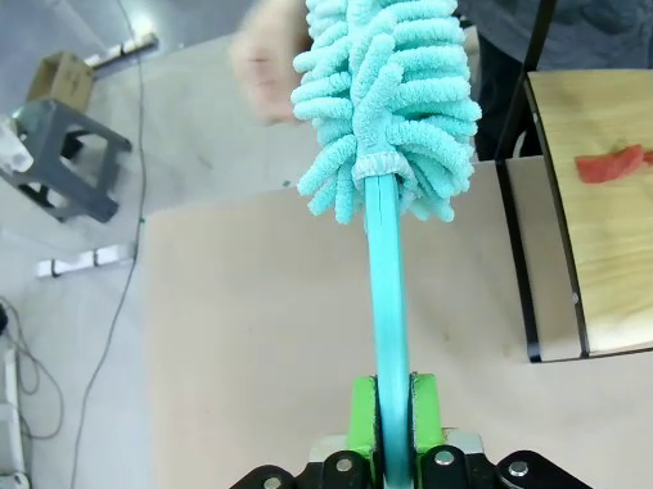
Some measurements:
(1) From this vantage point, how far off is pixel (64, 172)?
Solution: 54.6 in
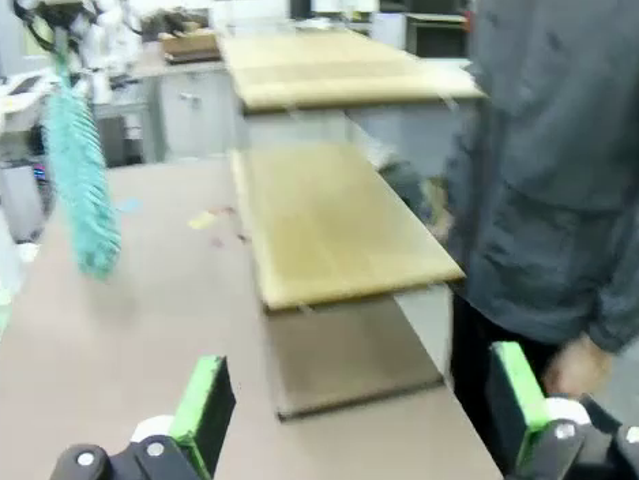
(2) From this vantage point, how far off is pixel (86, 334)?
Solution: 25.0 in
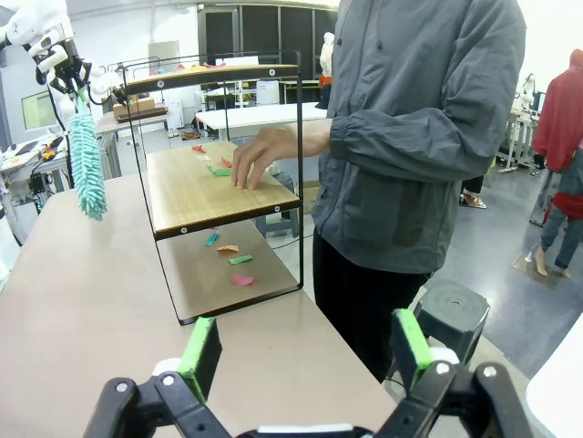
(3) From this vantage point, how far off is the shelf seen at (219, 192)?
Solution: 19.2 in
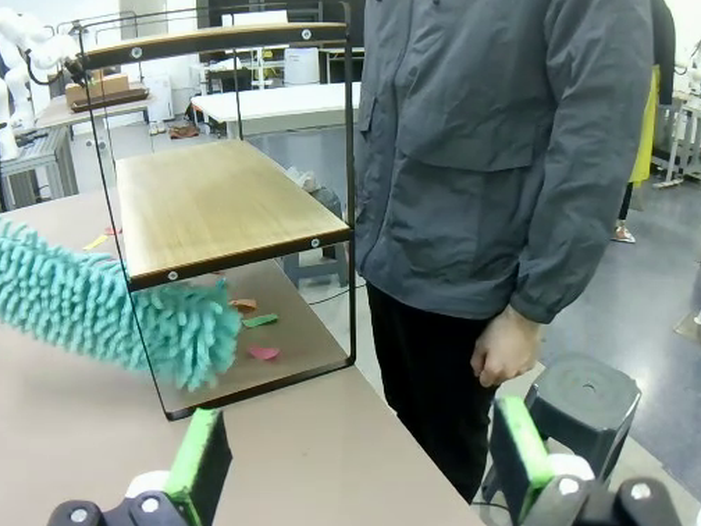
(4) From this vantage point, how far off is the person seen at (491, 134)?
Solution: 21.1 in
